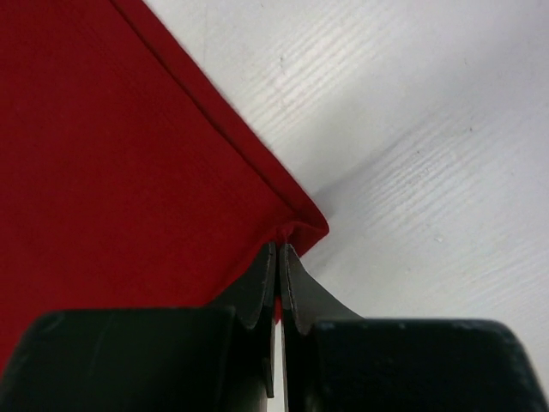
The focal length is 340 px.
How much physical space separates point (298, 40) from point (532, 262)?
6.48 inches

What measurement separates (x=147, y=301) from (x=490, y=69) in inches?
9.05

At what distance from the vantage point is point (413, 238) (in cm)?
18.0

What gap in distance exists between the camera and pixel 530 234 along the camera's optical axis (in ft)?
0.559

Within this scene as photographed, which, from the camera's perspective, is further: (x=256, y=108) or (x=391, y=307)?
(x=391, y=307)

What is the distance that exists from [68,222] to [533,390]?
0.781 feet

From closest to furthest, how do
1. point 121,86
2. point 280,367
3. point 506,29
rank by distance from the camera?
point 280,367 < point 506,29 < point 121,86

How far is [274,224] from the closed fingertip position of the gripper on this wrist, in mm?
41

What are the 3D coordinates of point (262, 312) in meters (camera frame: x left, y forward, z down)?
(0.004, 0.076, 0.023)

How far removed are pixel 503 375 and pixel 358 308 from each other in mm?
175

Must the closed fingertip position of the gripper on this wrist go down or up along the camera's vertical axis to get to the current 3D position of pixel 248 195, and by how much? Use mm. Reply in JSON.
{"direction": "up", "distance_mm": 27}

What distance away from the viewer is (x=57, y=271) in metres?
0.222

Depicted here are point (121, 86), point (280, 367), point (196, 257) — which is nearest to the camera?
point (280, 367)

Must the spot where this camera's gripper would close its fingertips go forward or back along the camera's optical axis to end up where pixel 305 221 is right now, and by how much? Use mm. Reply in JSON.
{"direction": "forward", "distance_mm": 36}

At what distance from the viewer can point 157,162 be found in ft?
0.618

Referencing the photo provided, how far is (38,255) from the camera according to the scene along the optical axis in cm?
22.0

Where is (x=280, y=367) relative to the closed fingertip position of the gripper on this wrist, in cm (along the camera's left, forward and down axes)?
(-0.1, -3.4, 3.6)

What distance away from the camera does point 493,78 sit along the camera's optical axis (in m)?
0.152

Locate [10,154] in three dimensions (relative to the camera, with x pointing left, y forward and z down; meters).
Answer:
(0.163, 0.200, -0.034)

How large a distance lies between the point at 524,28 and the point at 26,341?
7.70 inches

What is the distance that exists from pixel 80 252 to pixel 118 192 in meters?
0.053

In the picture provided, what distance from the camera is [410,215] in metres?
0.177

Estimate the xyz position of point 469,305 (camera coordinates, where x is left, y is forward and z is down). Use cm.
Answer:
(-10.5, 18.7, 5.2)

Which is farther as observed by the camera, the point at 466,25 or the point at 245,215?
the point at 245,215

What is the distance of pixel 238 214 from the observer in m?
0.191

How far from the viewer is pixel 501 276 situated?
7.06 inches
